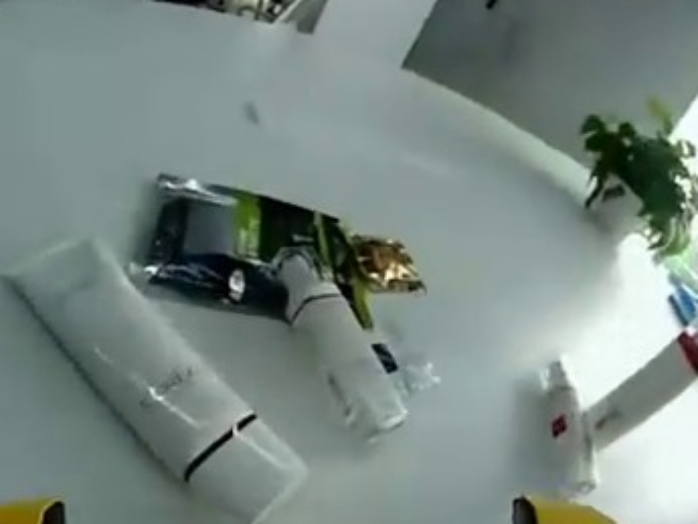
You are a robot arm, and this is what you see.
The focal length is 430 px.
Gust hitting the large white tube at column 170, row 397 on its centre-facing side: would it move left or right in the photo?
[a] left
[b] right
[a] left
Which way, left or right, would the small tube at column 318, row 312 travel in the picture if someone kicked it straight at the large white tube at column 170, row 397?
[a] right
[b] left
[b] left
